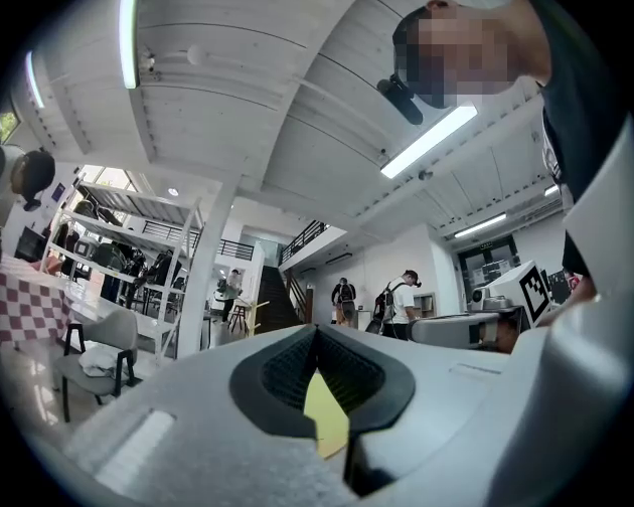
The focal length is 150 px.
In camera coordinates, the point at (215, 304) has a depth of 578 cm.
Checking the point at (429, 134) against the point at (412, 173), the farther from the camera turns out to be the point at (412, 173).
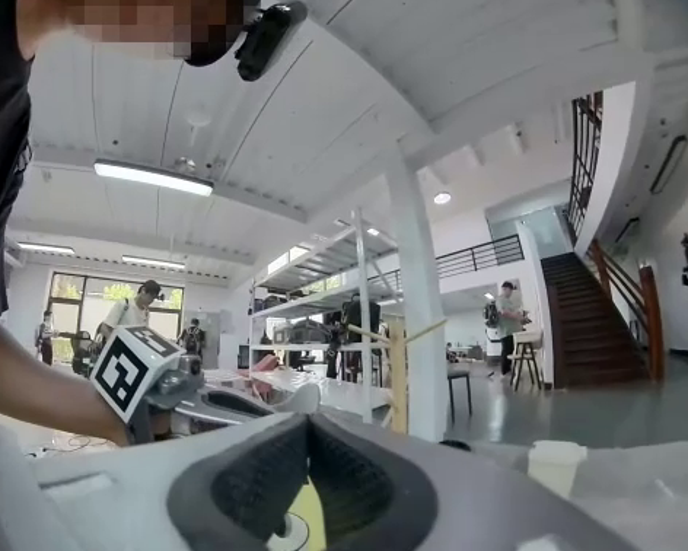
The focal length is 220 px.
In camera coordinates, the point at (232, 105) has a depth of 151 cm.
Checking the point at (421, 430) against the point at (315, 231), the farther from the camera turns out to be the point at (315, 231).
